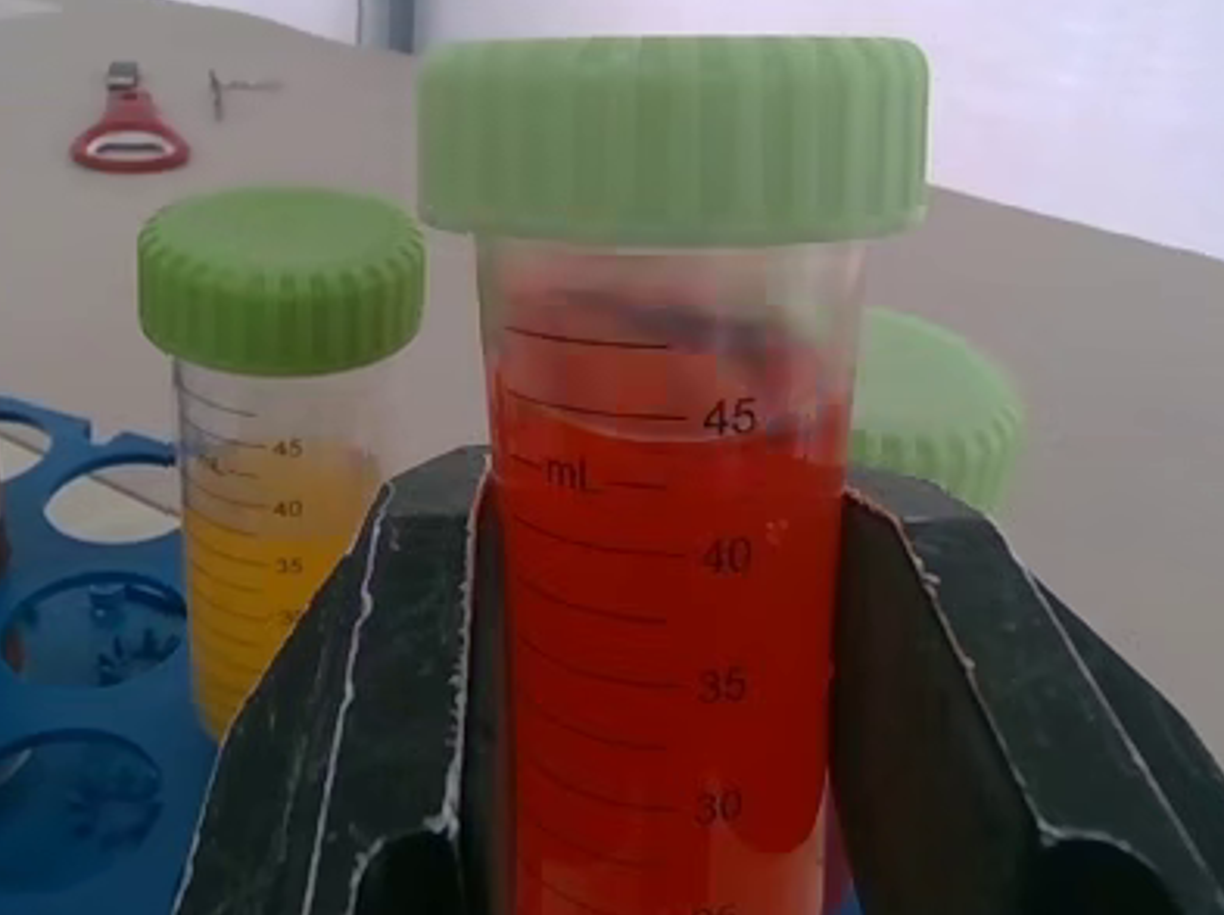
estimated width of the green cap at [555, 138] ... 1.1 cm.
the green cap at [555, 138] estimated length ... 3.1 cm.
